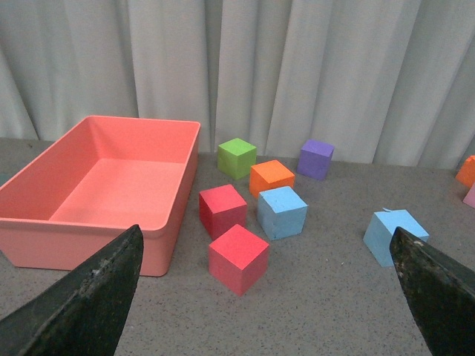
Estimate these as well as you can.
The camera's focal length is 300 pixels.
The width of the purple cube at x=315, y=152 is 6.6 centimetres.
The pink cube at x=240, y=252 sits 38.9 centimetres from the camera.
